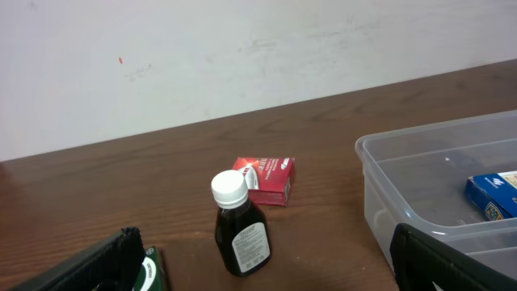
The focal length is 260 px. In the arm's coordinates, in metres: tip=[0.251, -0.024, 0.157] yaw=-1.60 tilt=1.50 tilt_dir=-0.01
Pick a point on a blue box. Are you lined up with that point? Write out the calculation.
Blue box: pixel (490, 188)
Where the gripper would land if it went straight down: below the image
Offset right in the image ≈ 0.221 m
Offset up in the image ≈ 0.145 m
Image right, in the arm's axes = (cos(yaw), sin(yaw)) = (cos(-1.60), sin(-1.60)) = (-0.029, -1.000)
Image up, in the arm's axes = (-sin(yaw), cos(yaw)) = (1.000, -0.029)
Move = offset right × image right + offset up × image up = 0.221 × (-0.029, -1.000) + 0.145 × (1.000, -0.029) = (0.139, -0.225) m
Target = tip + move = (0.251, -0.024) + (0.139, -0.225) = (0.390, -0.249) m
Length of the move = √(0.139² + (-0.225)²) = 0.264 m
Lined up (within 0.02 m)? 0.264 ≥ 0.02, so no
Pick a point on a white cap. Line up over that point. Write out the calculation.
White cap: pixel (229, 183)
Where the gripper would land if it went straight down: below the image
Offset right in the image ≈ -0.035 m
Offset up in the image ≈ 0.109 m
Image right, in the arm's axes = (cos(yaw), sin(yaw)) = (cos(-1.60), sin(-1.60)) = (-0.029, -1.000)
Image up, in the arm's axes = (-sin(yaw), cos(yaw)) = (1.000, -0.029)
Move = offset right × image right + offset up × image up = -0.035 × (-0.029, -1.000) + 0.109 × (1.000, -0.029) = (0.110, 0.032) m
Target = tip + move = (0.251, -0.024) + (0.110, 0.032) = (0.361, 0.008) m
Length of the move = √(0.110² + 0.032²) = 0.115 m
Lined up to begin with (within 0.02 m)? 0.115 ≥ 0.02, so no
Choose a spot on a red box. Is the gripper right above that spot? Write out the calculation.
Red box: pixel (268, 172)
Where the gripper would land if it went straight down: below the image
Offset right in the image ≈ -0.008 m
Offset up in the image ≈ 0.219 m
Image right, in the arm's axes = (cos(yaw), sin(yaw)) = (cos(-1.60), sin(-1.60)) = (-0.029, -1.000)
Image up, in the arm's axes = (-sin(yaw), cos(yaw)) = (1.000, -0.029)
Move = offset right × image right + offset up × image up = -0.008 × (-0.029, -1.000) + 0.219 × (1.000, -0.029) = (0.219, 0.002) m
Target = tip + move = (0.251, -0.024) + (0.219, 0.002) = (0.470, -0.022) m
Length of the move = √(0.219² + 0.002²) = 0.219 m
Lined up (within 0.02 m)? 0.219 ≥ 0.02, so no
